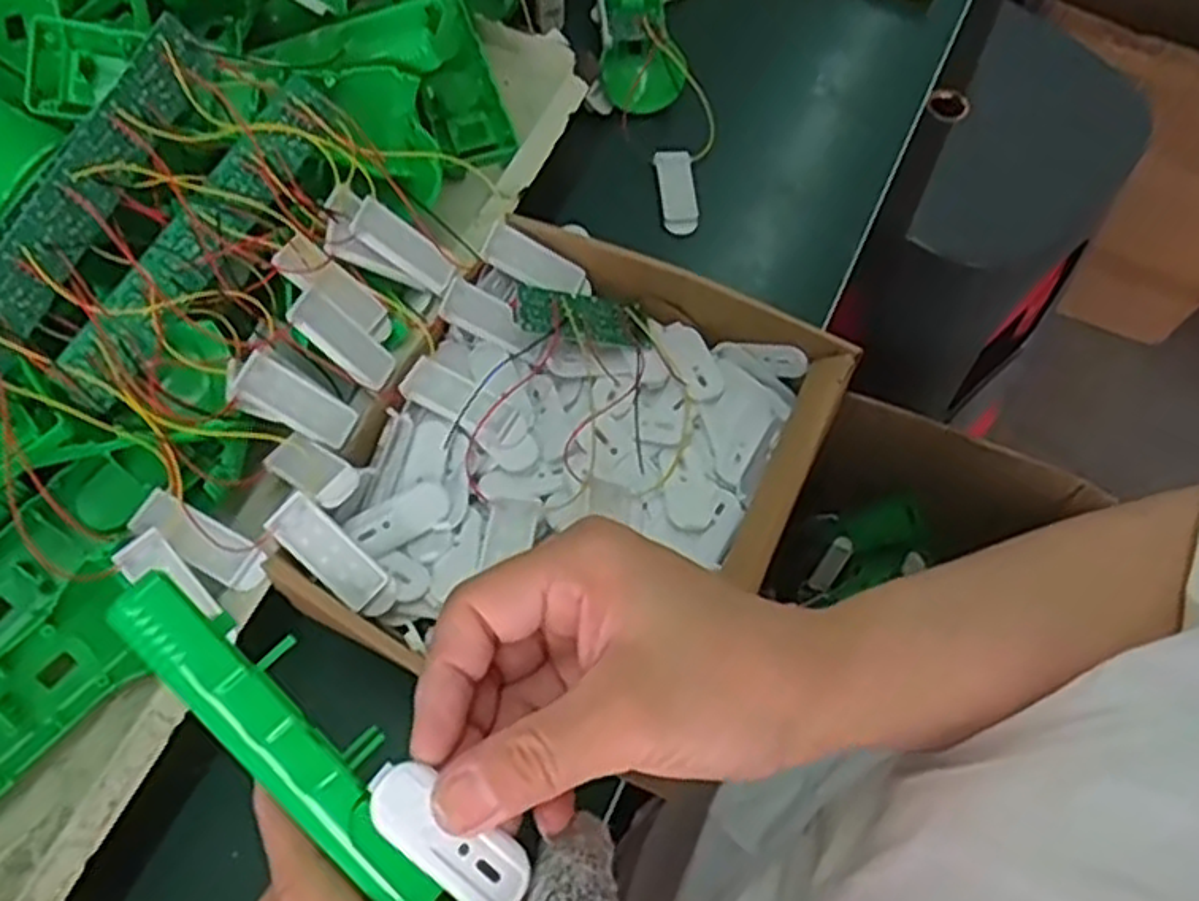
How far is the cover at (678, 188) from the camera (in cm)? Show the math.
Endpoints: (670, 150), (682, 236)
True span ≈ 5.1 cm
Span in the image = √((682 − 670)² + (236 − 150)²) = 87 px
Focal length ≈ 950 px
Distance from the camera = focal length × true span ÷ span in the image = 950 × 5.1 ÷ 87 = 55.7 cm
